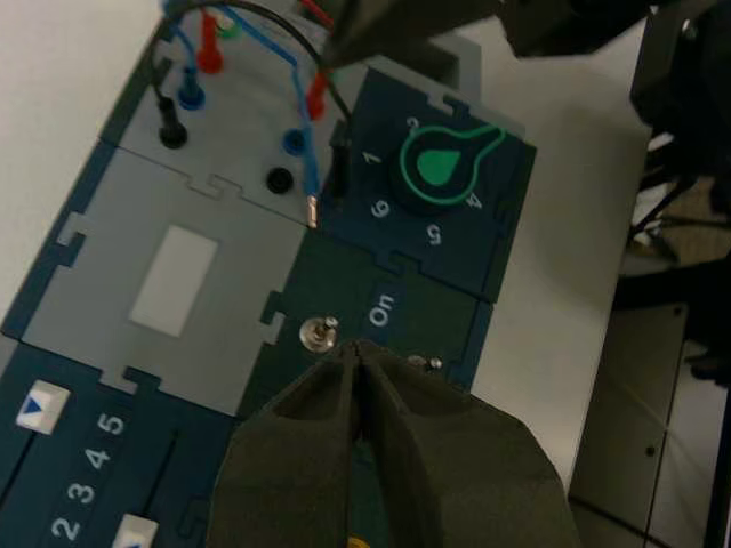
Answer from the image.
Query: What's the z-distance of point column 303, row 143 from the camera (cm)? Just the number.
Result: 25.1
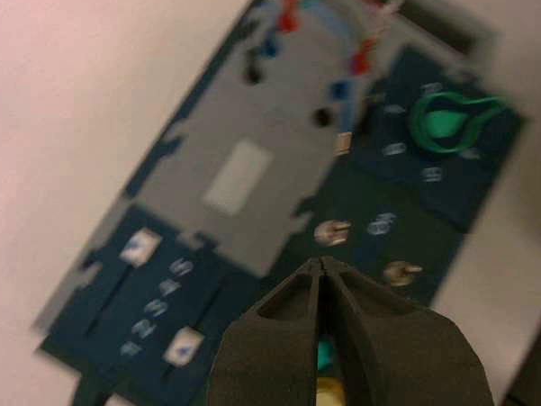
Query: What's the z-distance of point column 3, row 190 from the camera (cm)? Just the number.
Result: 34.2
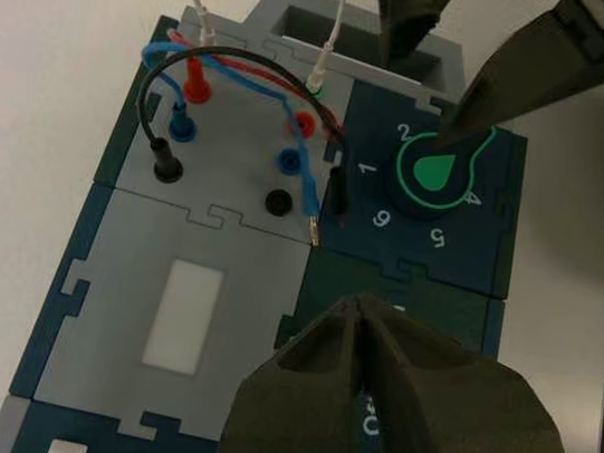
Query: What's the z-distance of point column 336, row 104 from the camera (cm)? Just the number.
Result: 26.3
